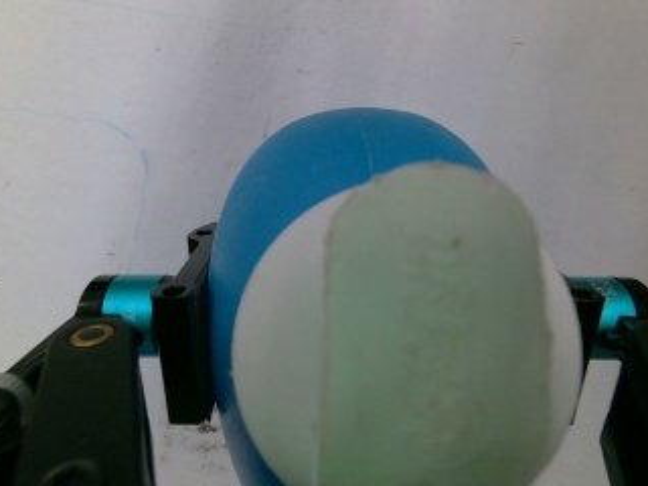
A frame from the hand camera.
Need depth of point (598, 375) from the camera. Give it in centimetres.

25.3

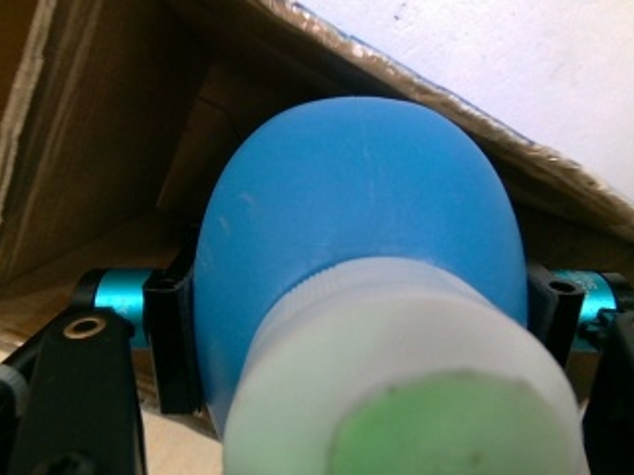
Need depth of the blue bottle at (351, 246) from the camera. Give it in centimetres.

7.4

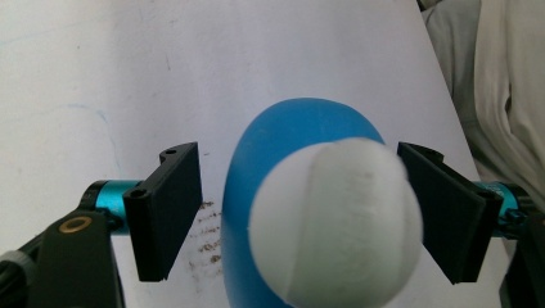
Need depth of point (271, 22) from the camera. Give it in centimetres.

25.6

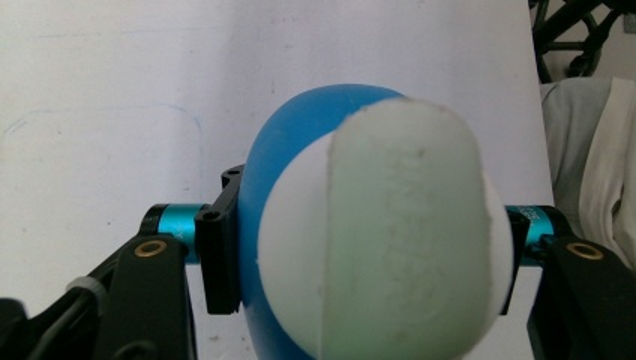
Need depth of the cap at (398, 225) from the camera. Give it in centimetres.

5.8

